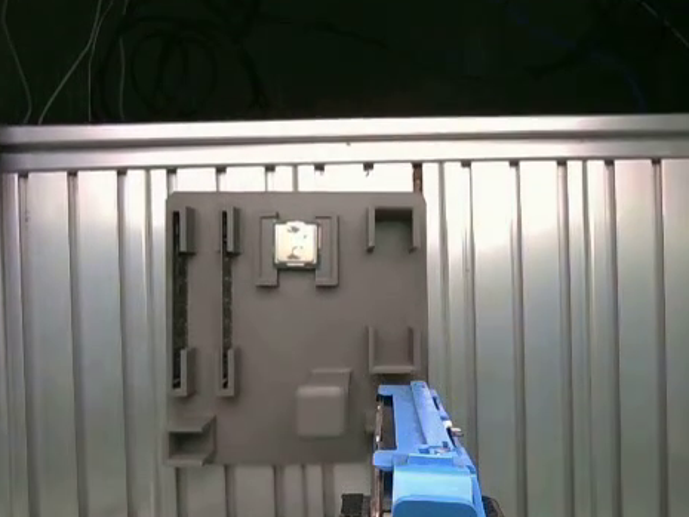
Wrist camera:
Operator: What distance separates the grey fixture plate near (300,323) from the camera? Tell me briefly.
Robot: It's roughly 46.6 cm from the lens.
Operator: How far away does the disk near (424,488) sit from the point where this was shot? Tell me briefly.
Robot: Close to 12.1 cm.
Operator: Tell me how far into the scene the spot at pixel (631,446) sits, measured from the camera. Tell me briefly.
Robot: Around 45.8 cm.
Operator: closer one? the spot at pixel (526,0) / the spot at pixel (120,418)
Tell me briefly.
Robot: The spot at pixel (120,418), I think.
